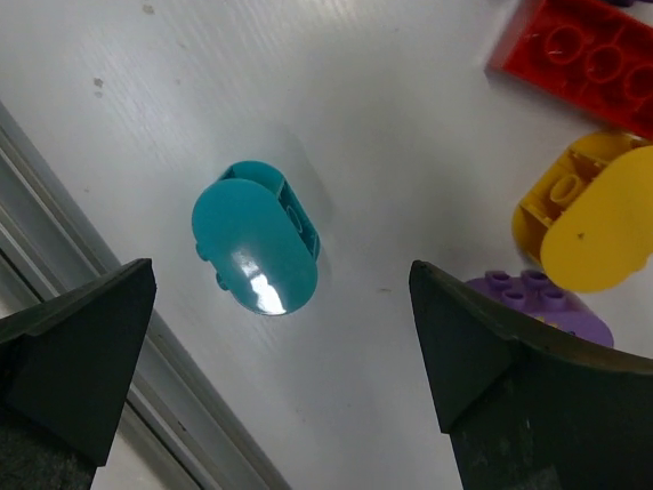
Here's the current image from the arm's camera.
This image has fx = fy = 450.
Q1. What would you say the width of the teal oval lego is?
A1. ~4.8 centimeters.

Q2. Camera distance of the red brick?
A2. ~15.5 centimeters.

Q3. Estimate the camera's range to the teal oval lego.
A3. ~17.8 centimeters.

